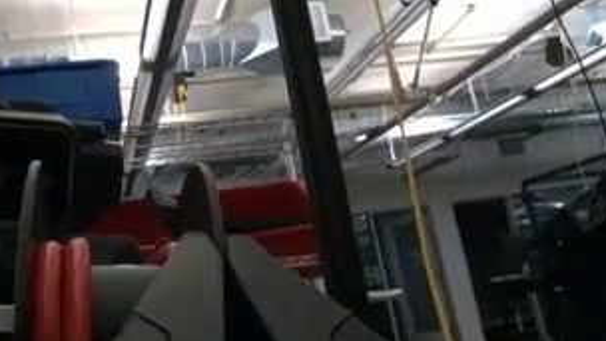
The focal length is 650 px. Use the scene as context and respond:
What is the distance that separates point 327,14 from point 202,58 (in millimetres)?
934

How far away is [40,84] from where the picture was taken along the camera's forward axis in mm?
1905

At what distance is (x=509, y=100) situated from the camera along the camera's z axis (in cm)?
569.4

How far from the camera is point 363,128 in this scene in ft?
18.460

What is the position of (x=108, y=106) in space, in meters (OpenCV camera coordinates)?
(-0.614, -0.201, 1.963)

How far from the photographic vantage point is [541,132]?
6.261m

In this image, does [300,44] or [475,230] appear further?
[475,230]

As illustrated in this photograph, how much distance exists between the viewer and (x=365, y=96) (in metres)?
5.429

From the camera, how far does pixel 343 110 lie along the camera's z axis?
5.525 m

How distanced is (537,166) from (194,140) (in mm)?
3107

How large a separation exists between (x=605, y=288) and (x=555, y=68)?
5.062m

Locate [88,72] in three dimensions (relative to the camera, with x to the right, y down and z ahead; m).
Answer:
(-0.677, -0.309, 1.951)

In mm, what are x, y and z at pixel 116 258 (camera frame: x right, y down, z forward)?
(-65, 31, 217)

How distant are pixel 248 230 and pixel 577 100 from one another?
469.9 centimetres

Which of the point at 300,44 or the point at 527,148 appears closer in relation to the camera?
the point at 300,44

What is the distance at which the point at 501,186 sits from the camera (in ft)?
19.677

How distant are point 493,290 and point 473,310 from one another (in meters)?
0.244

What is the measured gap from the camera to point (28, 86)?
1.895m

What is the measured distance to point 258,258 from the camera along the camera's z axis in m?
0.095

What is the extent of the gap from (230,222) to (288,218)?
0.640 feet
